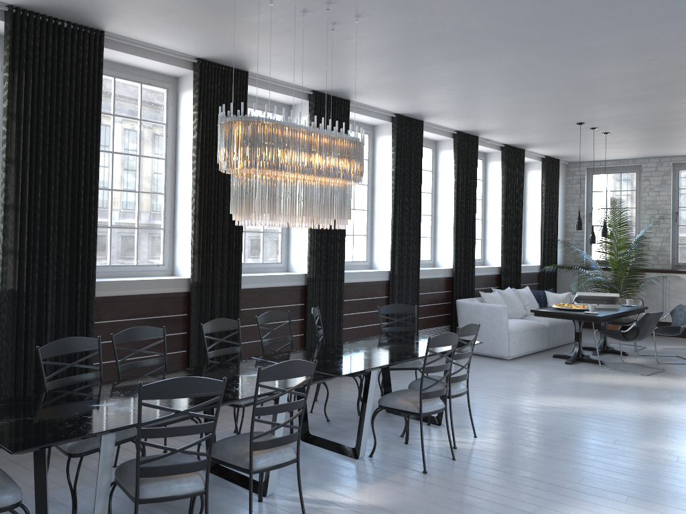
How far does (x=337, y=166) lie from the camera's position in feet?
14.3

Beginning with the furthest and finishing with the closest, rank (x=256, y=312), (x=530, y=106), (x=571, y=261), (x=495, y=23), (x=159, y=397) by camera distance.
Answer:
(x=571, y=261)
(x=530, y=106)
(x=256, y=312)
(x=495, y=23)
(x=159, y=397)

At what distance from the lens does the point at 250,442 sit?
308 cm

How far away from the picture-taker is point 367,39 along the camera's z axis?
16.5ft

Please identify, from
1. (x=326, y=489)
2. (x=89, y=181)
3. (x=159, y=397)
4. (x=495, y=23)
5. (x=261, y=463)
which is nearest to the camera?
(x=159, y=397)

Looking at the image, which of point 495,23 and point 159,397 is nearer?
point 159,397

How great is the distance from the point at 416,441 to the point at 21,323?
3187 mm

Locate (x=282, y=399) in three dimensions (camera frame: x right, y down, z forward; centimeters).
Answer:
(-37, 101, 362)

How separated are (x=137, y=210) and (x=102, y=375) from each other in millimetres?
2177

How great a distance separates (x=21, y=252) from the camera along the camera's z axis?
4.51 metres

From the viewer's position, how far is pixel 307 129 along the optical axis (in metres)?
4.03

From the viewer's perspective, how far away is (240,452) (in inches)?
125

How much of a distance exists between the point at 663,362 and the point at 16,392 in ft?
25.9

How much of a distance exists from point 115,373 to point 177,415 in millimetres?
2408

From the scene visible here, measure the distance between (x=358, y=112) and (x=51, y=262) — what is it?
13.6ft

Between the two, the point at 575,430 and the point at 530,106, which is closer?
the point at 575,430

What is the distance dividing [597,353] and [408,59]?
5.52m

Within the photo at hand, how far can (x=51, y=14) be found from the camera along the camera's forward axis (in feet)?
15.1

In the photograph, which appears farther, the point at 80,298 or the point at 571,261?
the point at 571,261

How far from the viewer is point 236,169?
3.85 m

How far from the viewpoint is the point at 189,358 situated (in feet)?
18.6

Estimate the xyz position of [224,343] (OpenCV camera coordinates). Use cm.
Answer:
(-118, 109, 590)

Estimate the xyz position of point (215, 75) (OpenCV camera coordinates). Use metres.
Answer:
(-1.24, -1.54, 5.77)
